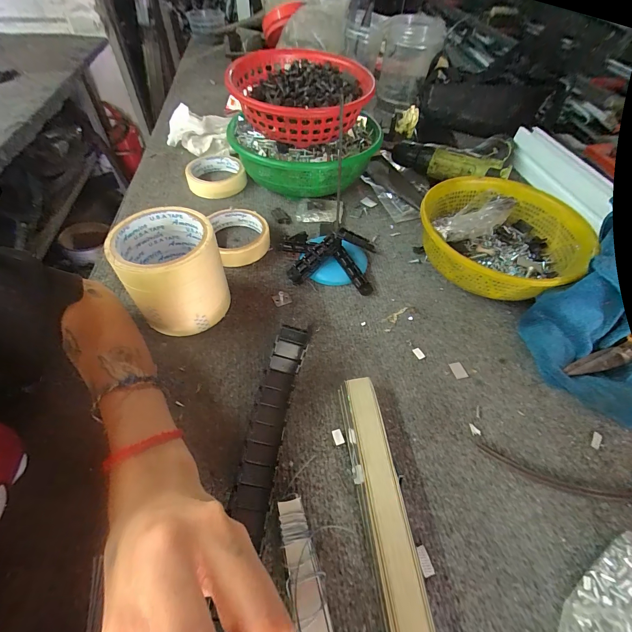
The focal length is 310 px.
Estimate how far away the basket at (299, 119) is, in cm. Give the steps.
Endpoints: (224, 85), (375, 85)
Physical size ~ 21.0 cm
Apparent size = 375 - 224 = 151 px
Distance from the camera = focal length * physical size / apparent size = 310 * 21.0 / 151 = 43.1 cm
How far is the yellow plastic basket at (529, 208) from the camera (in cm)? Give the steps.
Endpoints: (419, 214), (597, 250)
Physical size ~ 22.9 cm
Apparent size = sqrt((597 - 419)**2 + (250 - 214)**2) = 182 px
Distance from the camera = focal length * physical size / apparent size = 310 * 22.9 / 182 = 39.0 cm
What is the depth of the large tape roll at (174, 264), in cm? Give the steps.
Endpoints: (138, 212), (212, 327)
Physical size ~ 13.9 cm
Apparent size = sqrt((212 - 138)**2 + (327 - 212)**2) = 137 px
Distance from the camera = focal length * physical size / apparent size = 310 * 13.9 / 137 = 31.5 cm
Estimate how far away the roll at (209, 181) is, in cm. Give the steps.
Endpoints: (185, 177), (247, 177)
Physical size ~ 10.0 cm
Apparent size = 247 - 185 = 62 px
Distance from the camera = focal length * physical size / apparent size = 310 * 10.0 / 62 = 50.0 cm
